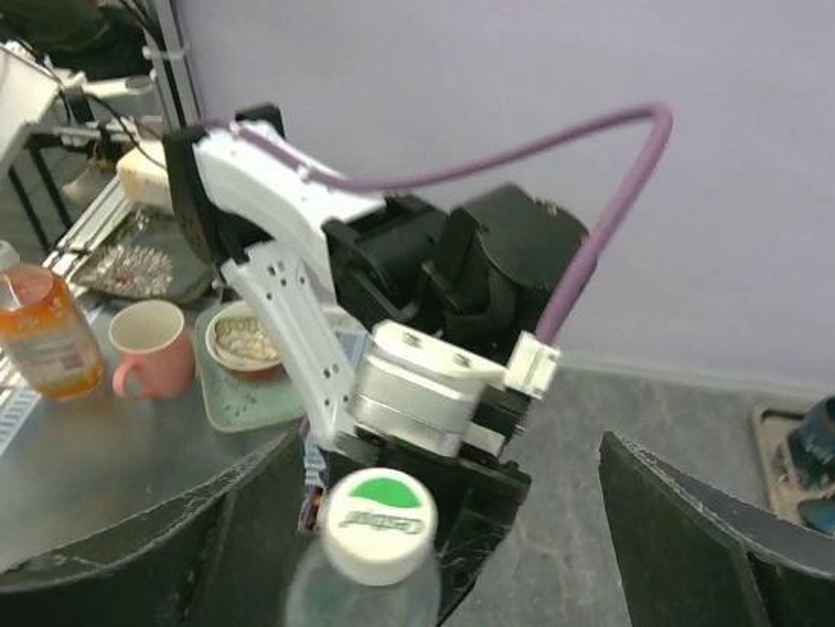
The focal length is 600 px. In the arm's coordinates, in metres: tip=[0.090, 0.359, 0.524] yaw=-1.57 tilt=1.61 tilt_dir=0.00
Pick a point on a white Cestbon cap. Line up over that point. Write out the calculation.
White Cestbon cap: at (380, 511)
Spot straight below the gripper: (438, 522)
Gap right in the picture ≈ -0.017 m
Gap up in the picture ≈ 0.002 m
Picture right, in the arm's axes = (cos(yaw), sin(yaw)) = (cos(-1.57), sin(-1.57)) = (0.001, -1.000)
Picture up, in the arm's axes = (-sin(yaw), cos(yaw)) = (1.000, 0.001)
Move = gap right × picture right + gap up × picture up = -0.017 × (0.001, -1.000) + 0.002 × (1.000, 0.001) = (0.002, 0.017) m
Target = tip + move = (0.090, 0.359) + (0.002, 0.017) = (0.092, 0.376) m
Length of the move = √(0.002² + 0.017²) = 0.017 m
Lined up before moving (within 0.02 m)? 0.017 < 0.02, so yes
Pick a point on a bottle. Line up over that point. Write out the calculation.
Bottle: at (363, 595)
Spot straight below the gripper: (438, 522)
Gap right in the picture ≈ -0.021 m
Gap up in the picture ≈ -0.014 m
Picture right, in the arm's axes = (cos(yaw), sin(yaw)) = (cos(-1.57), sin(-1.57)) = (0.001, -1.000)
Picture up, in the arm's axes = (-sin(yaw), cos(yaw)) = (1.000, 0.001)
Move = gap right × picture right + gap up × picture up = -0.021 × (0.001, -1.000) + (-0.014) × (1.000, 0.001) = (-0.014, 0.021) m
Target = tip + move = (0.090, 0.359) + (-0.014, 0.021) = (0.076, 0.380) m
Length of the move = √((-0.014)² + 0.021²) = 0.025 m
Lined up before moving (within 0.02 m)? 0.025 ≥ 0.02, so no
